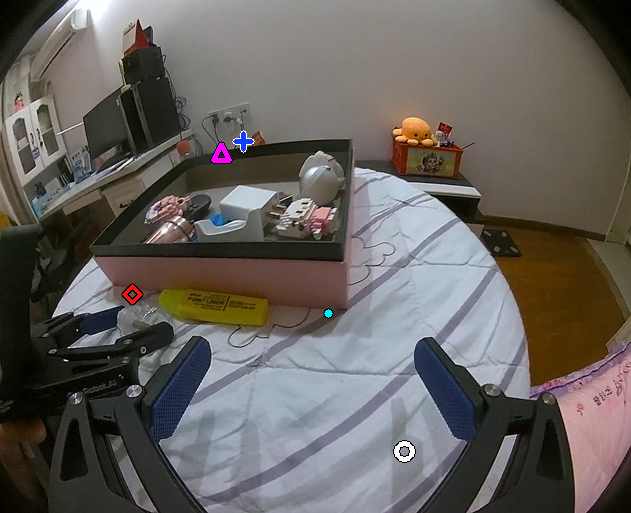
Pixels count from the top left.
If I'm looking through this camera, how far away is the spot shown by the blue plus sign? Close to 1.151 m.
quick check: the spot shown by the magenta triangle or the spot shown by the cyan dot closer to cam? I'd say the spot shown by the cyan dot.
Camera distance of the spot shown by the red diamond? I'd estimate 0.202 m.
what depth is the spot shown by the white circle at Somewhere near 0.093 m.
